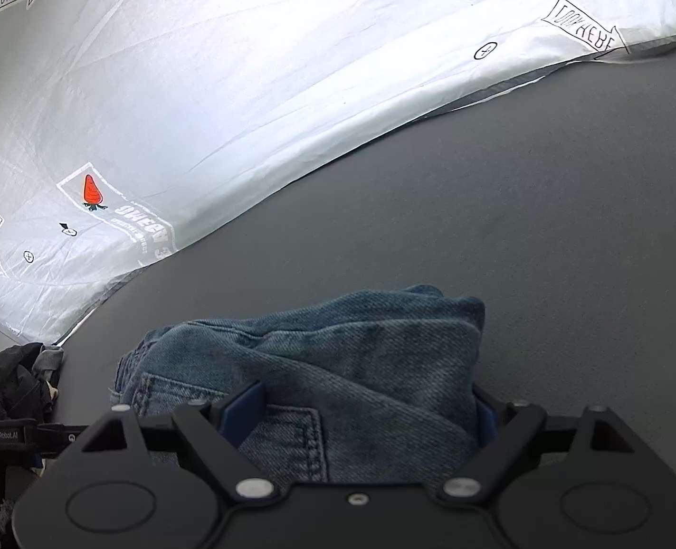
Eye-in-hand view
Point [191, 152] has a depth from the camera of 341 mm.
Point [222, 307] is at a depth of 317 mm.
Looking at point [547, 360] and point [549, 186], the camera sits closer to point [547, 360].
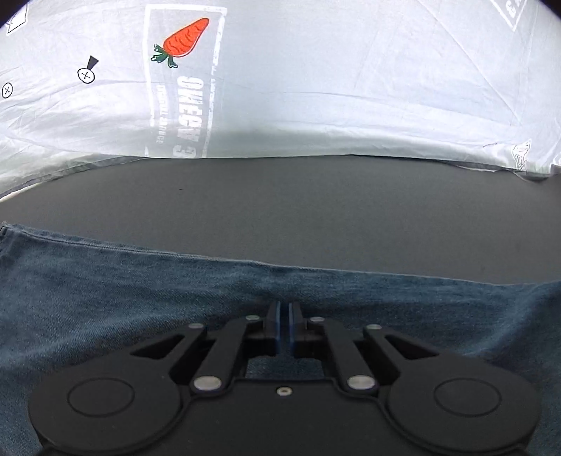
Point [259, 343] has a depth from the camera of 90 mm.
Point [470, 167] is at a depth of 352 mm.
Looking at point [470, 366] and point [112, 347], the camera sits closer to point [470, 366].
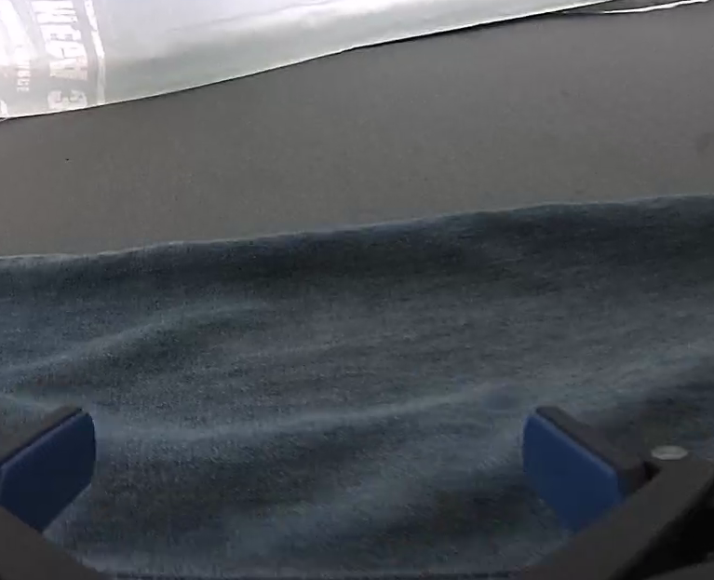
Point [373, 18] has a depth from the camera of 477 mm.
Point [422, 248] is at a depth of 320 mm.
Looking at point [168, 214] and point [40, 120], the camera sits closer to point [168, 214].
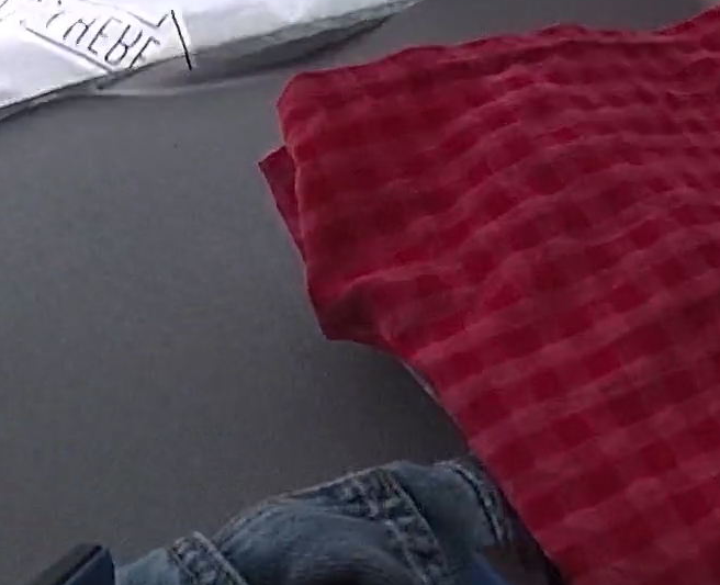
Point [281, 427] has a depth from the camera of 260 mm.
Point [605, 79] is at a depth of 276 mm.
Looking at point [83, 380] and point [484, 284], the camera sits closer to point [484, 284].
